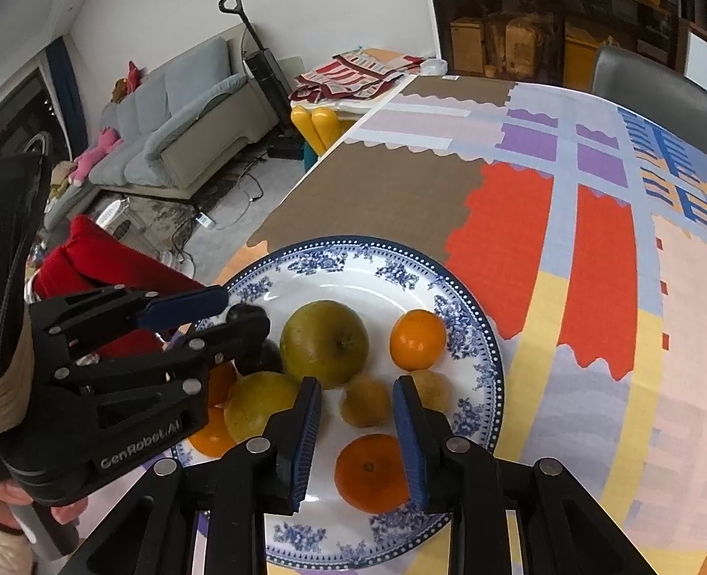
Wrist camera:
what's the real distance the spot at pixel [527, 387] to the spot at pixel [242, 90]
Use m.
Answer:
Approximately 1.943m.
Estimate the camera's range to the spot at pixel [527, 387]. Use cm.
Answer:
The depth is 15.4cm.
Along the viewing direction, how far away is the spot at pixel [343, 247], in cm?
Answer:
It's about 22.9cm away.
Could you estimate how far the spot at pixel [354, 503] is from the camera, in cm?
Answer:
About 11.9cm from the camera.
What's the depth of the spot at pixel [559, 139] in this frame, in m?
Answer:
0.276m from the camera.
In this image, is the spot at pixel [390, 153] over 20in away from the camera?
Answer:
Nope.
